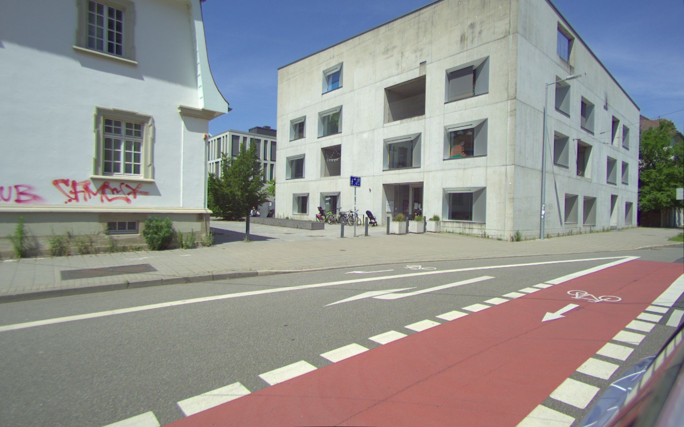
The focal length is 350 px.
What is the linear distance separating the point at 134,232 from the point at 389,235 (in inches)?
426

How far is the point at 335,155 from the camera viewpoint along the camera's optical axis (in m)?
31.6

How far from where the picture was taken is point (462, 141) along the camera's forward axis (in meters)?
20.8

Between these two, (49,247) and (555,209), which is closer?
(49,247)

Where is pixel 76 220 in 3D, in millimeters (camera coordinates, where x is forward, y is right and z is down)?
(9357, -6899, 290)

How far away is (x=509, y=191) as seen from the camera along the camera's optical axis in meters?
18.2

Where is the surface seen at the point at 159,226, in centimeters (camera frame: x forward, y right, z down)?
(1051, -527, 49)

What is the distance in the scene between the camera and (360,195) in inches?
1049

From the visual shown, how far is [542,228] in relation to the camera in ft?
66.4

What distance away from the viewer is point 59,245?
358 inches

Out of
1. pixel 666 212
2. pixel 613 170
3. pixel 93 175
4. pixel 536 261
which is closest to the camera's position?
pixel 93 175

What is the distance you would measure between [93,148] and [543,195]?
69.8 feet

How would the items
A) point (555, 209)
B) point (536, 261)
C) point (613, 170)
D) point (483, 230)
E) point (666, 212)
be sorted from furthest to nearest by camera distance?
1. point (666, 212)
2. point (613, 170)
3. point (555, 209)
4. point (483, 230)
5. point (536, 261)

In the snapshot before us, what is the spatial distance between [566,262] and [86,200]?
1414 centimetres

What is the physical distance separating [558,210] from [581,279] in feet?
53.5

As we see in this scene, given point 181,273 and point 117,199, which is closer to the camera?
point 181,273

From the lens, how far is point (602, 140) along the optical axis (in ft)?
90.8

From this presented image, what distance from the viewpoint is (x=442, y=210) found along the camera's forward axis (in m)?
21.1

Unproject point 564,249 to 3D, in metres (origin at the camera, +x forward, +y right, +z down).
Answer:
(15.63, 10.04, 1.70)

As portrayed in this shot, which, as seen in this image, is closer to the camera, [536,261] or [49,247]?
[49,247]

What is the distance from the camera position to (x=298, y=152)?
33075mm

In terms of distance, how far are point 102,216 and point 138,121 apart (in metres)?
2.85

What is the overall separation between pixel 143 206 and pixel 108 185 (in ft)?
3.36
